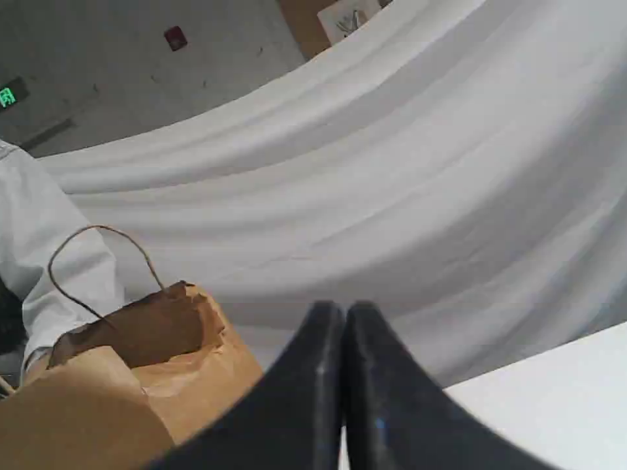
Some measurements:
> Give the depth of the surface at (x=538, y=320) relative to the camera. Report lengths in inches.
I'd estimate 41.9 in.
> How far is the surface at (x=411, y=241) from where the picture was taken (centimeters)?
Looks like 108.1 cm.
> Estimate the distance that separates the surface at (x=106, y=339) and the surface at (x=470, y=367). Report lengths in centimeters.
Straight line: 72.0 cm.
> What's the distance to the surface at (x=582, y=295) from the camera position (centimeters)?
Its depth is about 104.4 cm.
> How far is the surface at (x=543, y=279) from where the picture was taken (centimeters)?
Depth: 104.4 cm.
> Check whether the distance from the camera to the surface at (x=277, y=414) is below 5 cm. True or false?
False
